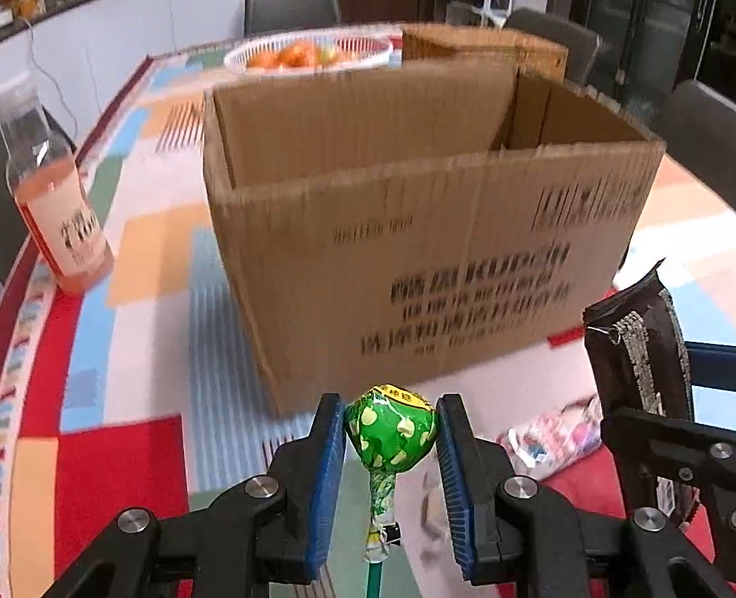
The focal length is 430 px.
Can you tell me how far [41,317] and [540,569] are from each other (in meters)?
0.405

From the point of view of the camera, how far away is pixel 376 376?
242mm

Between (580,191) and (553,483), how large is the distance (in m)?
0.161

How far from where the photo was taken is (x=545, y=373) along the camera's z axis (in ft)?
0.885

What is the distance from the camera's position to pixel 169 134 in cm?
54.1

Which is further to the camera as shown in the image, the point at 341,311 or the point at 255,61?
the point at 255,61

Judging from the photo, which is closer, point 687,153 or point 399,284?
point 399,284

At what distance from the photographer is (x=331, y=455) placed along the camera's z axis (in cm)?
9.7

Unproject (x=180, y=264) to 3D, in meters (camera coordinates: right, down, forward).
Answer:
(-0.163, -0.029, 0.349)

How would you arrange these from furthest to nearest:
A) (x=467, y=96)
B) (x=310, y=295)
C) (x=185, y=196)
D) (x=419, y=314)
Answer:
(x=185, y=196), (x=467, y=96), (x=419, y=314), (x=310, y=295)

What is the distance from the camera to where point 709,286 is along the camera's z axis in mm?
326

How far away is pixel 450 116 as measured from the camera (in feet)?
0.972

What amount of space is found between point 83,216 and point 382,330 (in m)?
0.274

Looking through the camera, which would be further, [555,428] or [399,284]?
[555,428]

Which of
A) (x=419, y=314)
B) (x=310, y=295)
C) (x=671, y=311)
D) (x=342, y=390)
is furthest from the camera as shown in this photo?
(x=342, y=390)

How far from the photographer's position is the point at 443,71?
0.270 meters

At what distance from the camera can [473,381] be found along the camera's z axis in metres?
0.268

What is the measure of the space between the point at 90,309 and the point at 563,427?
1.208 feet

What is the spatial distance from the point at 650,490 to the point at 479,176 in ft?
0.457

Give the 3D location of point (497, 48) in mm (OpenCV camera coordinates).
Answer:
(186, -370, 540)

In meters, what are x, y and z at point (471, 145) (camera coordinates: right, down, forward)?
(0.081, -0.122, 0.320)

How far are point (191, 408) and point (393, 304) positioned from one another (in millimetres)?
152

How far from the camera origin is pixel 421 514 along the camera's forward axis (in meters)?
0.210
